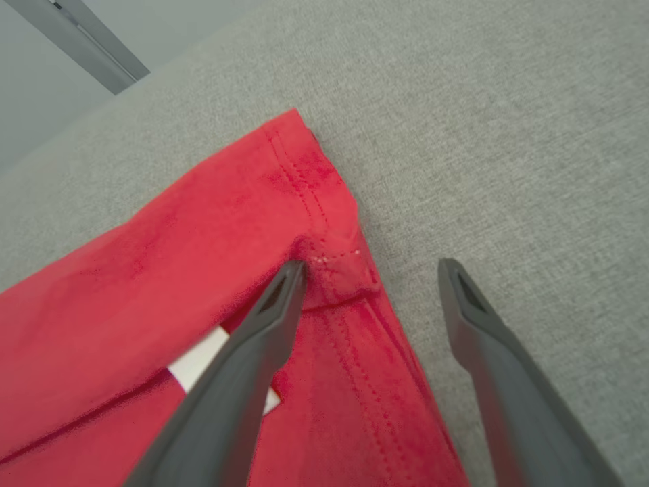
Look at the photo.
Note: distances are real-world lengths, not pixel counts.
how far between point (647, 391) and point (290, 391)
From point (647, 391) to point (290, 391) it is 4.0 inches.

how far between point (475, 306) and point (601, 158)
From point (475, 306) to point (601, 158) it is 3.1 inches.

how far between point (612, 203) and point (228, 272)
From point (612, 203) to point (228, 272) it is 5.4 inches.

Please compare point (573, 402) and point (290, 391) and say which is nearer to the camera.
Measured from the camera, the closer of point (573, 402) and point (290, 391) is point (573, 402).

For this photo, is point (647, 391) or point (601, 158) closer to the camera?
When point (647, 391) and point (601, 158) are compared by distance to the camera, the closer is point (647, 391).

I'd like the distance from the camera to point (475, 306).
Point (475, 306) sits 3.2 inches from the camera.

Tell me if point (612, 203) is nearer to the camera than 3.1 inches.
No.

